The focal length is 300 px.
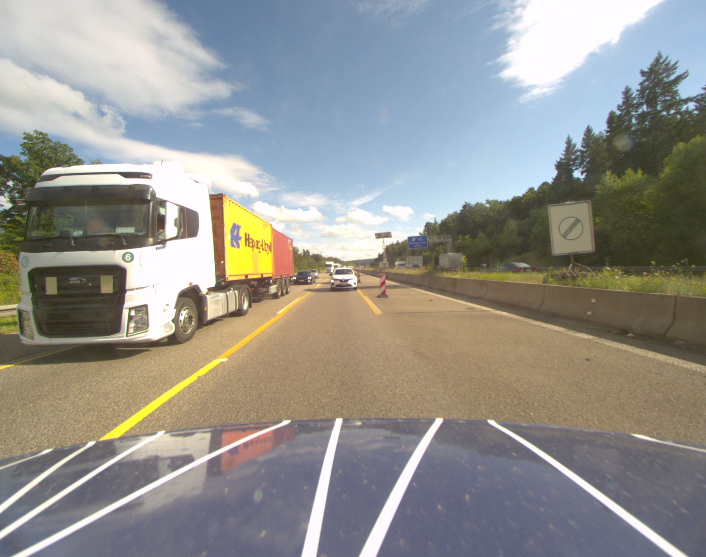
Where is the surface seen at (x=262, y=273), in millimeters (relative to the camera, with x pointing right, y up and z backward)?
(-3919, 199, -12418)

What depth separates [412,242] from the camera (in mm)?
72730

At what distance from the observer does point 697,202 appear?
77.3ft

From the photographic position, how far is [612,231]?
103ft

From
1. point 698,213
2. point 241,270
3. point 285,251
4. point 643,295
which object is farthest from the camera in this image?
point 698,213

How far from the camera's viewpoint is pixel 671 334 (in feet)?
19.2

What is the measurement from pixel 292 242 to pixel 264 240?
6917 millimetres

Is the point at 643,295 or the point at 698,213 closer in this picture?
the point at 643,295

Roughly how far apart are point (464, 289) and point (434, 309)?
4717mm

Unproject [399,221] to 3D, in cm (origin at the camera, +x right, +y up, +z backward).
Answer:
(226, 286, -1484)

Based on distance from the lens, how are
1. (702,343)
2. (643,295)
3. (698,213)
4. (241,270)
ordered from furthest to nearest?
(698,213), (241,270), (643,295), (702,343)

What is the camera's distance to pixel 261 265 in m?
12.4

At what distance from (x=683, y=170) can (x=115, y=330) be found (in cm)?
3748

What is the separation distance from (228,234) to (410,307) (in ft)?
24.1

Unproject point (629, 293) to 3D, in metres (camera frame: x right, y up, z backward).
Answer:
(6.51, -0.35, -7.36)

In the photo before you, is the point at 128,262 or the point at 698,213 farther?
the point at 698,213

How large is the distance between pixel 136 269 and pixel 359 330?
519cm

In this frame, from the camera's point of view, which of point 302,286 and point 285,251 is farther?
point 302,286

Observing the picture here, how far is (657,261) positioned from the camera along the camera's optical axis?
2779cm

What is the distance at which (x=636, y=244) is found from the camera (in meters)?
32.1

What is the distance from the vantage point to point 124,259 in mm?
4921

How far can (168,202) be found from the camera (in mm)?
5808

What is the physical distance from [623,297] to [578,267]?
29.7 m
